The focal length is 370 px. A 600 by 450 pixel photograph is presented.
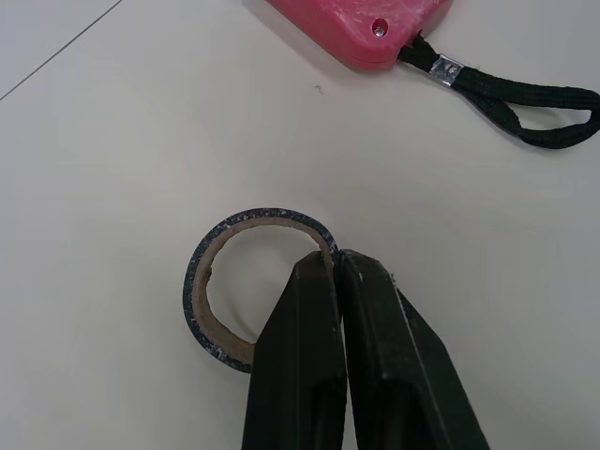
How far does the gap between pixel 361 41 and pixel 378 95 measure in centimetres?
1.9

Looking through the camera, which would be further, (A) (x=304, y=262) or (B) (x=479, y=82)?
(B) (x=479, y=82)

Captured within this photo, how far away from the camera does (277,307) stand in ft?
0.242

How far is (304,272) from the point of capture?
82mm

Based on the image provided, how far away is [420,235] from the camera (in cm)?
11.4

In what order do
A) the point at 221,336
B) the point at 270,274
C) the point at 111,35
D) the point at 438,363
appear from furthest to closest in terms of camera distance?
the point at 111,35, the point at 270,274, the point at 221,336, the point at 438,363

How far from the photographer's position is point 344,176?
0.397 feet

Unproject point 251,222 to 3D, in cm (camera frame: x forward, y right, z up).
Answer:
(10.0, -1.4, 0.1)

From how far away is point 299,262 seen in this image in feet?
0.286

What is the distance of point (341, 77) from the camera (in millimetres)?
130

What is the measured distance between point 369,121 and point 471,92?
1.35 inches

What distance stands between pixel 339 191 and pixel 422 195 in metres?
0.026

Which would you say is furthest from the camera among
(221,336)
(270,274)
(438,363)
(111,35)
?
(111,35)

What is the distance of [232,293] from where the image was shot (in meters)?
0.109

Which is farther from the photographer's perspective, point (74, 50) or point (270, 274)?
point (74, 50)

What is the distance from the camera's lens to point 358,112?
4.99 inches

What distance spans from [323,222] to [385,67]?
0.058 meters

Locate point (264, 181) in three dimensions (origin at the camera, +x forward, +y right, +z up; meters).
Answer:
(0.122, -0.012, 0.014)

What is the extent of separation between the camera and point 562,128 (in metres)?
0.114

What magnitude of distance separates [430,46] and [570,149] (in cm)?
5.6

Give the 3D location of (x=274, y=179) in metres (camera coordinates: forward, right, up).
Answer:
(0.122, -0.009, 0.015)
